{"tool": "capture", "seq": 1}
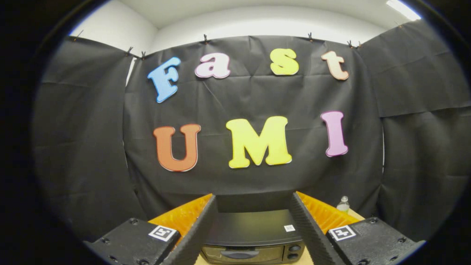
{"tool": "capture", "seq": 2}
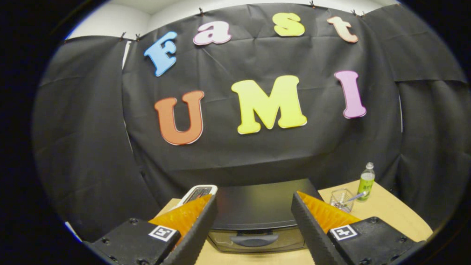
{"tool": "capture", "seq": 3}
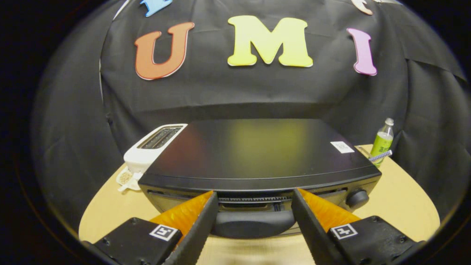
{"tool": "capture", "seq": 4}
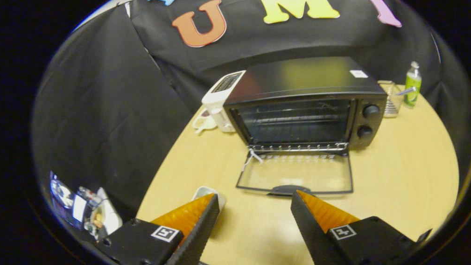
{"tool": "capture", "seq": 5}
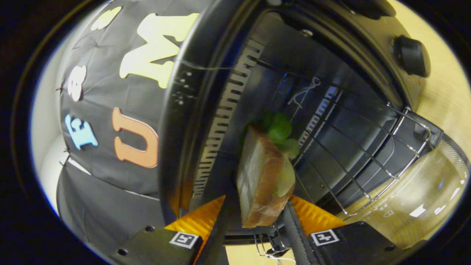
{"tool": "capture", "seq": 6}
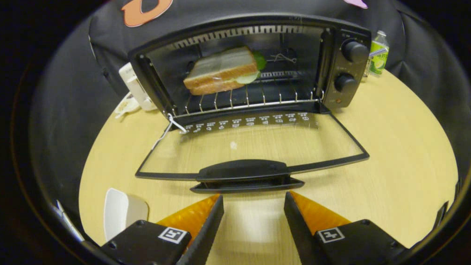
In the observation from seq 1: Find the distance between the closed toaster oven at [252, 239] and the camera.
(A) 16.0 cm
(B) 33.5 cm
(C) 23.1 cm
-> B
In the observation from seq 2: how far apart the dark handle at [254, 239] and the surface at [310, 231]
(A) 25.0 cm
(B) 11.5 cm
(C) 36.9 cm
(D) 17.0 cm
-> A
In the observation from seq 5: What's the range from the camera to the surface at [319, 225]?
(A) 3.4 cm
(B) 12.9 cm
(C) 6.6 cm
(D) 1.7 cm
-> C
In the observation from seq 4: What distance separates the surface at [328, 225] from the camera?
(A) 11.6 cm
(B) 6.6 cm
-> B
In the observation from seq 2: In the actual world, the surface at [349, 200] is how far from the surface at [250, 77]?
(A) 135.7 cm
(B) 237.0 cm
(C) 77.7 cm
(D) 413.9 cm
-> C
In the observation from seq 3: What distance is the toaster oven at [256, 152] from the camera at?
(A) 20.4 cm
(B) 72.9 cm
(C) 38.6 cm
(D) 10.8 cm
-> A
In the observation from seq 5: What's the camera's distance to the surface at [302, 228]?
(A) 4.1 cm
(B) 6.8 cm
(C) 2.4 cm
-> B
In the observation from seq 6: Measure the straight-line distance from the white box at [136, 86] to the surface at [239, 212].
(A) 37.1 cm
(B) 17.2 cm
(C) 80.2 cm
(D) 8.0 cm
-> A
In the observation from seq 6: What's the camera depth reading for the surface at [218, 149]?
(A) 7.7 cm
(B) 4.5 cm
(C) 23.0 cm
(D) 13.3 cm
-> C
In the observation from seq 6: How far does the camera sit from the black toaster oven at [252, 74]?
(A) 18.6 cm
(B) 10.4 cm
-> A
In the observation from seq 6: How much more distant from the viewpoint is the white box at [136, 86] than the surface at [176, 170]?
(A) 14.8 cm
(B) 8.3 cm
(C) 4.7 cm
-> B
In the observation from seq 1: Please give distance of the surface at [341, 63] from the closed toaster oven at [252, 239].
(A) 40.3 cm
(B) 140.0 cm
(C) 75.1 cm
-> B
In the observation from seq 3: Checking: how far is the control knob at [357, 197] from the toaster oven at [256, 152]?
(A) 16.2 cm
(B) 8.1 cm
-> A
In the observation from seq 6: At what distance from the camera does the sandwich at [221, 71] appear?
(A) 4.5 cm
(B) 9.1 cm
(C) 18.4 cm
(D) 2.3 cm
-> C
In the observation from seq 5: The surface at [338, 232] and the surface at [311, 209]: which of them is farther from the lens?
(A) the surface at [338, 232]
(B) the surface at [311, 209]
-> B
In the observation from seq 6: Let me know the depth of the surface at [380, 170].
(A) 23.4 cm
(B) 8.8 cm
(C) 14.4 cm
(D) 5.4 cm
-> C
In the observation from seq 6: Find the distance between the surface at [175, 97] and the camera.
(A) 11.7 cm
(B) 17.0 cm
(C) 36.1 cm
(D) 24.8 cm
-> D
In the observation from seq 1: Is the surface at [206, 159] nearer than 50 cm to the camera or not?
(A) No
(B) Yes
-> A
